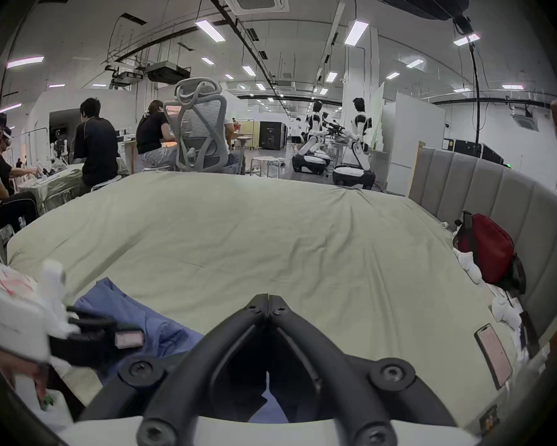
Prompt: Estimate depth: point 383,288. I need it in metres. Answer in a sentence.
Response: From the viewpoint of this photo, point 383,288 is 0.32 metres away.

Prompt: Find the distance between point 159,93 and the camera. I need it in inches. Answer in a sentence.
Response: The depth of point 159,93 is 196 inches.

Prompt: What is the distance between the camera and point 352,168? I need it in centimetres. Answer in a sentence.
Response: Point 352,168 is at a depth of 276 centimetres.

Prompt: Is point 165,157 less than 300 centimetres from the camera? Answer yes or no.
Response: yes

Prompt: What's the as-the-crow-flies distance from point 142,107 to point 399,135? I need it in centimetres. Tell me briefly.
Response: Straight-line distance, point 142,107 to point 399,135: 826 centimetres.

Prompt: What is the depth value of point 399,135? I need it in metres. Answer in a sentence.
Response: The estimated depth of point 399,135 from the camera is 2.27 metres.

